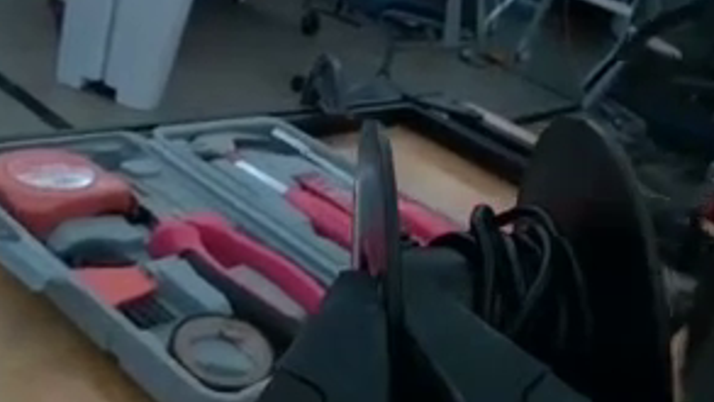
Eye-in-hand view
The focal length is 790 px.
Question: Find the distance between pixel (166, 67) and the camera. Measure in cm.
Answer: 263.3 cm

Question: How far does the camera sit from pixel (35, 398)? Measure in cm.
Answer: 28.3 cm

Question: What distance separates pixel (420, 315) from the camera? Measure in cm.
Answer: 9.1 cm

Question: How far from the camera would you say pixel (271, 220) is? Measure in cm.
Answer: 41.8 cm

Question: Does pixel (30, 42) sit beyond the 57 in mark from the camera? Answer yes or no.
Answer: Yes

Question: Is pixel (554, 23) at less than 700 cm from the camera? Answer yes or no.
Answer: Yes

